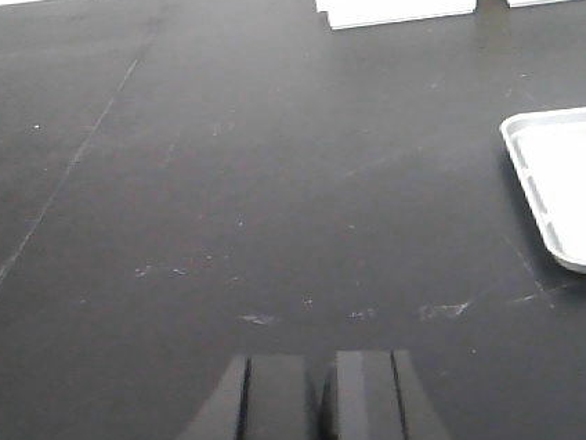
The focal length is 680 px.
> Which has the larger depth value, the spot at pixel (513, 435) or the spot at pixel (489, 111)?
the spot at pixel (489, 111)
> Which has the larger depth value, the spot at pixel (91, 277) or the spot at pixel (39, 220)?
the spot at pixel (39, 220)
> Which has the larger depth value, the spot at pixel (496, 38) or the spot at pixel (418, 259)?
the spot at pixel (496, 38)
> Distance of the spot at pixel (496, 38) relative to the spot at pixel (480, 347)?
about 33.7 centimetres
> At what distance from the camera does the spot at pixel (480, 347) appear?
about 28.5 centimetres
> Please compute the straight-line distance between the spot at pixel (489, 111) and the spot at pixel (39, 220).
about 29.6 centimetres
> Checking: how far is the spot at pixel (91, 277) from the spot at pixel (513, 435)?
about 23.0 centimetres
